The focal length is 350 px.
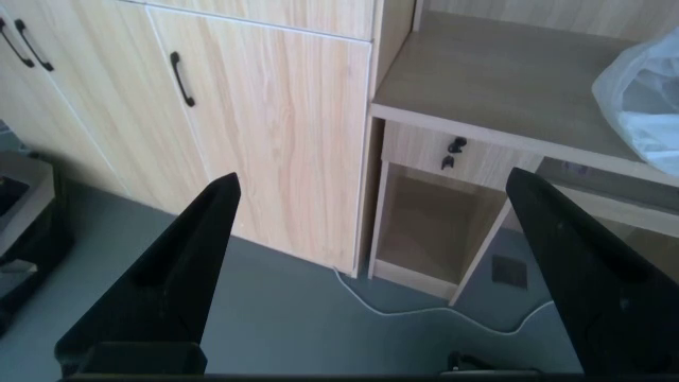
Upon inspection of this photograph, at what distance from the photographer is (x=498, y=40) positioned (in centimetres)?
79.2

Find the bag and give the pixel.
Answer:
(647, 74)

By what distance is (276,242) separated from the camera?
43.32 inches

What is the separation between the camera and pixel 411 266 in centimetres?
104.9

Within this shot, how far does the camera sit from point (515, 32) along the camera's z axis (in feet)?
2.69

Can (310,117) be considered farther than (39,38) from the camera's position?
No

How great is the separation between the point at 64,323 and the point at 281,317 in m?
0.64

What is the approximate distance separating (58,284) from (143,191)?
0.39m

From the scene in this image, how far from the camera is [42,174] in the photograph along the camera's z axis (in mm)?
1102

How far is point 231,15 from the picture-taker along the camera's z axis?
0.60 metres

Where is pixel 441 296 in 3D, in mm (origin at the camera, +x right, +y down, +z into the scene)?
(328, 310, 1092)

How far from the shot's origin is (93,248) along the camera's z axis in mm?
1186

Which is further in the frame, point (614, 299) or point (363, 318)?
point (363, 318)

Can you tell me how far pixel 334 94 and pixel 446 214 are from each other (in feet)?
2.24

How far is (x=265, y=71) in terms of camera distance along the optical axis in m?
0.65

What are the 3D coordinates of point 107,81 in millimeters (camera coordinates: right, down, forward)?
(-543, -277, 825)

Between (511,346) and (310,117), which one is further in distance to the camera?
(511,346)

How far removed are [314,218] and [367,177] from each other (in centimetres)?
22.3
